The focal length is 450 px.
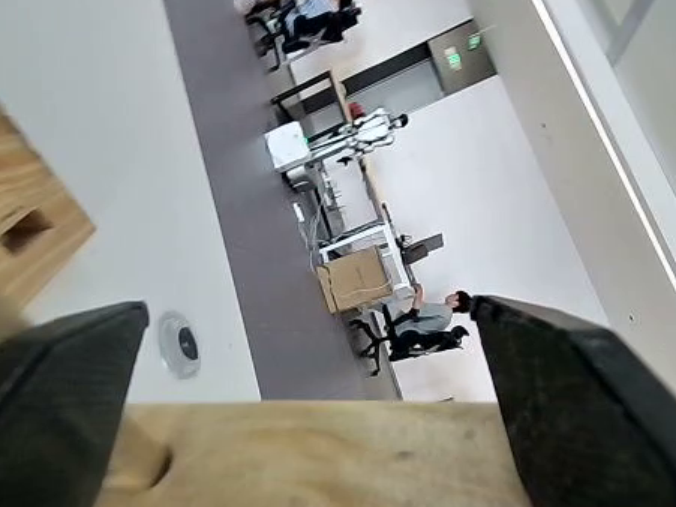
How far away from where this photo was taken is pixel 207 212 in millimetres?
468

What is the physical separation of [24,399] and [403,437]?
6.9 centimetres

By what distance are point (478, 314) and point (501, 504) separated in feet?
0.117

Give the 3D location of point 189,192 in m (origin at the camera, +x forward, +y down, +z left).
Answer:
(0.447, -0.060, 0.148)

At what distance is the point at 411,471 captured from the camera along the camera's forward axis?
88mm

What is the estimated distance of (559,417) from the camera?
69 mm

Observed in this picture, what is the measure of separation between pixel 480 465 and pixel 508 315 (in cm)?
2.9

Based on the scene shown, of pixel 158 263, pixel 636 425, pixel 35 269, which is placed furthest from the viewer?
pixel 158 263

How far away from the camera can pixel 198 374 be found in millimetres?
350

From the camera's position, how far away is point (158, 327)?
323 millimetres

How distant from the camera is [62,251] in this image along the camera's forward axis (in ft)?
0.779

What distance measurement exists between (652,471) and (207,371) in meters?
0.349

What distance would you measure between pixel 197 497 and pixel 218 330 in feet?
1.065

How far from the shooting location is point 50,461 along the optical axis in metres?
0.064

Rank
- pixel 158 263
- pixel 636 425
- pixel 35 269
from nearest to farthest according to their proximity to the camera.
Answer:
pixel 636 425, pixel 35 269, pixel 158 263

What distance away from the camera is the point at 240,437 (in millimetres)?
95

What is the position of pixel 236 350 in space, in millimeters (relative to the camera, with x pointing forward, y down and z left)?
(423, 92, 97)

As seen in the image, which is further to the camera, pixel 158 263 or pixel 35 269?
pixel 158 263

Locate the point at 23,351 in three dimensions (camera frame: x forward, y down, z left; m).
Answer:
(0.064, 0.014, 0.045)

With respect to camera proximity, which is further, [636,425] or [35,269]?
[35,269]

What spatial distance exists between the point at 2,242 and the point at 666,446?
0.244 m

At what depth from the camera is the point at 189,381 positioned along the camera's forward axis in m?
0.335
